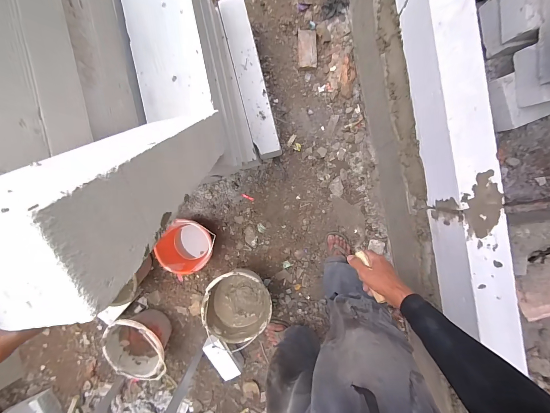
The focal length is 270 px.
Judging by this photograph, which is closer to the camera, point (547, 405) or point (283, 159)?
point (547, 405)

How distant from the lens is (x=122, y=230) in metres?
0.248

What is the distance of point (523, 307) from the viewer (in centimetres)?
113.7

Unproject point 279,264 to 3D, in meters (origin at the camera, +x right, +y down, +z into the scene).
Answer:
(0.017, 0.261, 1.197)

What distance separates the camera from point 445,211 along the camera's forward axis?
0.707m

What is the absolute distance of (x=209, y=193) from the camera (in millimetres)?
1169

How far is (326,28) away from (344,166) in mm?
548

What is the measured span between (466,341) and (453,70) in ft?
1.817

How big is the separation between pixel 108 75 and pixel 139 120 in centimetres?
12.1

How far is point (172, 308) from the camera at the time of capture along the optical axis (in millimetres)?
1235

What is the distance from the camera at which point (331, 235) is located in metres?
1.159

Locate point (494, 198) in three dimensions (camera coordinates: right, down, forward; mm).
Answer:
(508, -18, 616)

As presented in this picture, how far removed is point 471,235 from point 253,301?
2.598ft

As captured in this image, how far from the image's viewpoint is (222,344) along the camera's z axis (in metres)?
1.137

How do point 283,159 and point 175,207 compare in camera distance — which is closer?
point 175,207

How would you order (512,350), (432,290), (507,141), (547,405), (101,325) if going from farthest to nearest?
(101,325)
(507,141)
(432,290)
(512,350)
(547,405)

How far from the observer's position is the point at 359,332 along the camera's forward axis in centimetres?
66.5

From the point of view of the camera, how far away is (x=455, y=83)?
59.7cm

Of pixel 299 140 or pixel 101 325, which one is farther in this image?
pixel 101 325

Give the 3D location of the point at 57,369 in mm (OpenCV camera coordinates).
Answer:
(-1093, 822, 1325)

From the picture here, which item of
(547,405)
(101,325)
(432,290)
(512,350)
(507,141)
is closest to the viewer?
(547,405)

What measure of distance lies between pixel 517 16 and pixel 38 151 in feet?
4.144

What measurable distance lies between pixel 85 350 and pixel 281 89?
1.557 meters
